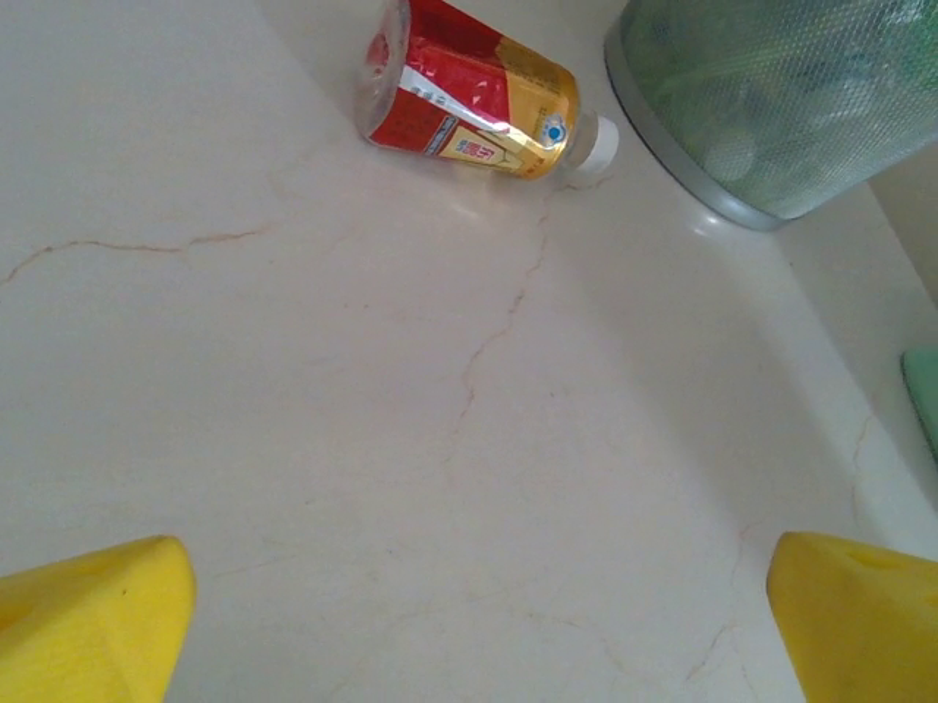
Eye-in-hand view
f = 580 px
how far forward along the tool axis is the bottle at (450, 88) relative to the finger tips
Use m. Round it. Format: JSON
=> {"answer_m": 0.19}
How do I reposition the tool tip sideways and up or down so it's aimed at the bottle at (450, 88)? Use m. Round it. Format: JSON Count right and down as positive.
=> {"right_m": -0.01, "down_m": -0.07}
